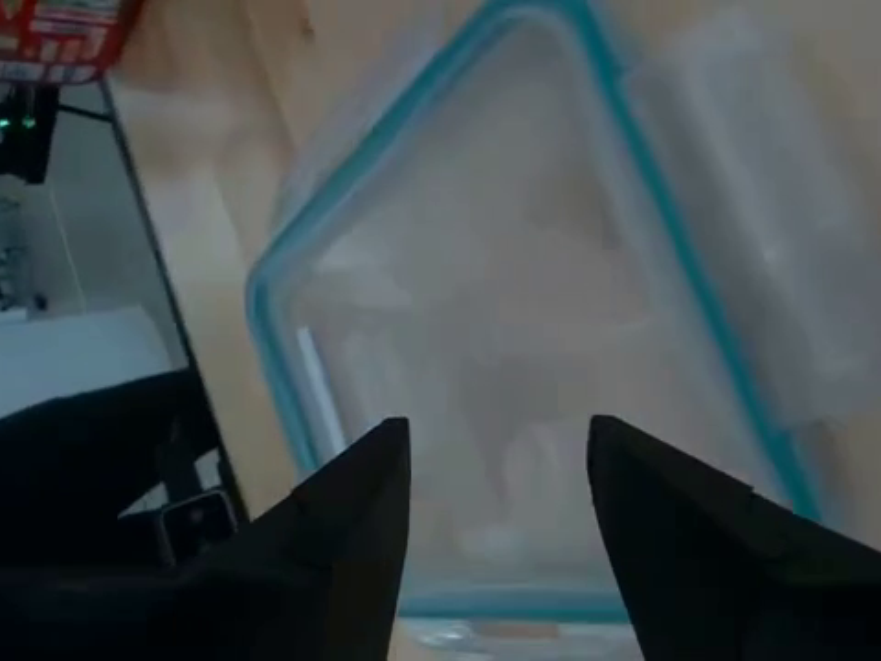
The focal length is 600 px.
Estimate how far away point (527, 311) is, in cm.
19.3
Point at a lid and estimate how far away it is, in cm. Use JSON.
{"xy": [483, 303], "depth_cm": 20.6}
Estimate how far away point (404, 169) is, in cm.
22.3
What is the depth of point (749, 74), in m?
0.13
